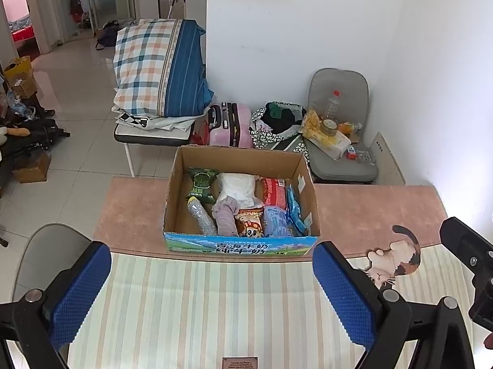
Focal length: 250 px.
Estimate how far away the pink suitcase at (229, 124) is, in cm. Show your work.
True size ~ 21.0 cm
Opposite edges: (208, 126), (249, 124)
Apparent size = sqrt((249 - 208)**2 + (126 - 124)**2) = 41 px
Distance from the camera = focal length * true size / apparent size = 250 * 21.0 / 41 = 128.0 cm
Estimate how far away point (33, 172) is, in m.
1.571
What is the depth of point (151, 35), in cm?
119.1
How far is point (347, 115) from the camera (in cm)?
125.6
